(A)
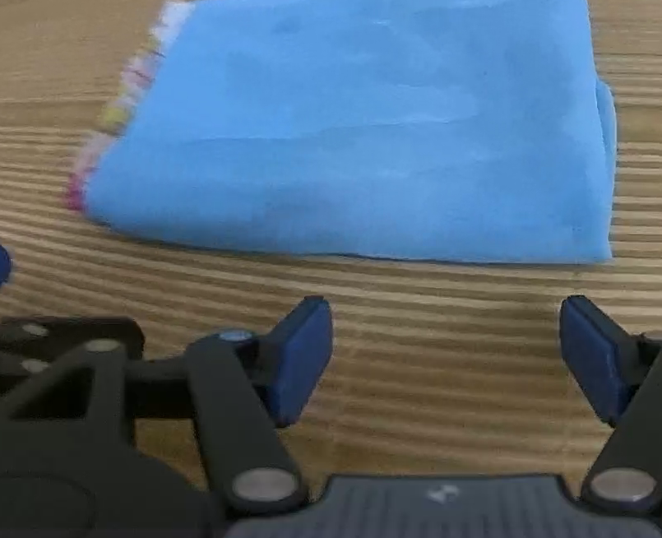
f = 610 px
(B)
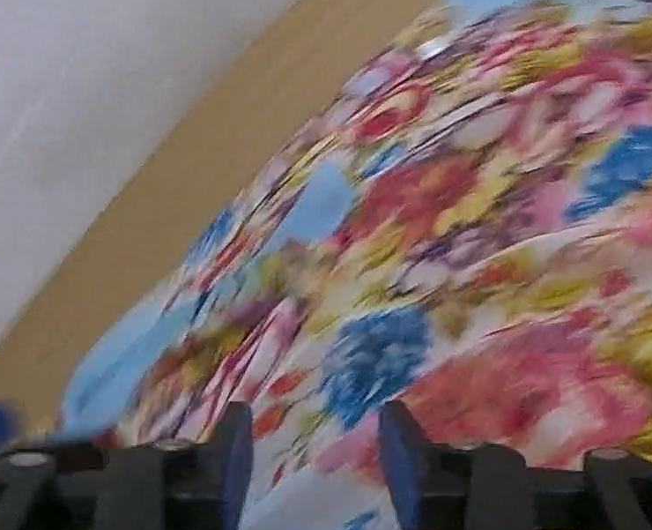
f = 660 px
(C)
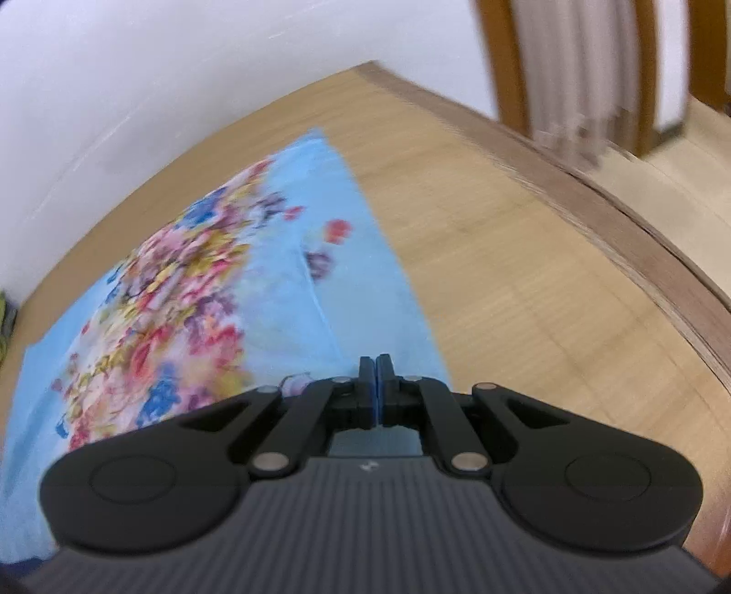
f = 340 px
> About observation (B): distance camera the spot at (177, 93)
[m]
0.747
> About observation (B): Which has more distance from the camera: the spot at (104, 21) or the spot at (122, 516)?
spot at (104, 21)
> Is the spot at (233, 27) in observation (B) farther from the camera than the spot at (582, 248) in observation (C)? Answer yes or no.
Yes.
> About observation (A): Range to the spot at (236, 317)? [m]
0.188
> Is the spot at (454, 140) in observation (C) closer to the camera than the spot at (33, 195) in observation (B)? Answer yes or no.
Yes.
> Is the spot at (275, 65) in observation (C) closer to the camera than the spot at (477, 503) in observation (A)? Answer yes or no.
No.
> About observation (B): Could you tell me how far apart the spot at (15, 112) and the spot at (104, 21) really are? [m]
0.147
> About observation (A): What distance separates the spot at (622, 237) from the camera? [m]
0.164
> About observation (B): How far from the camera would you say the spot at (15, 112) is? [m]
0.690
